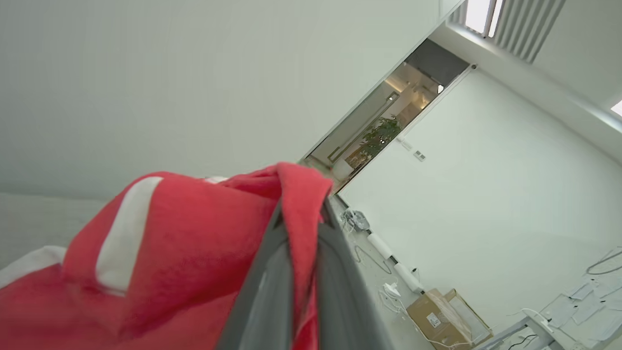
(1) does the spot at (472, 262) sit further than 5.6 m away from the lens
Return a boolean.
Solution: False
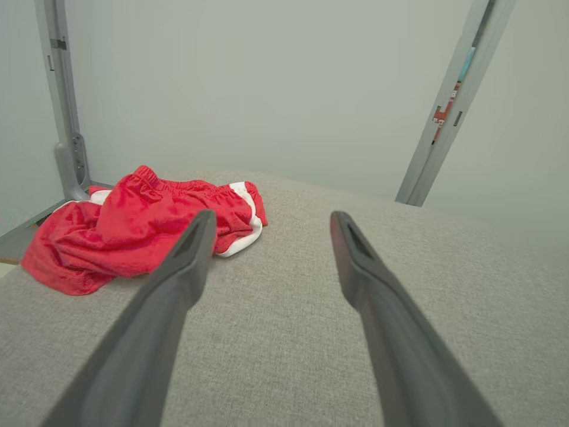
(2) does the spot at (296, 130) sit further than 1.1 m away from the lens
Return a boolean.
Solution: False
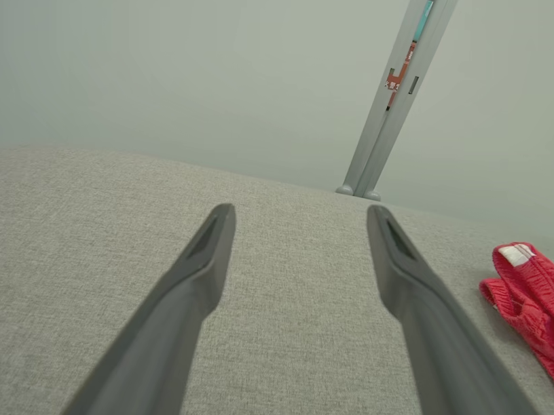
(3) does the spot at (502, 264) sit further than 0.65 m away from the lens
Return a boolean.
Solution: False
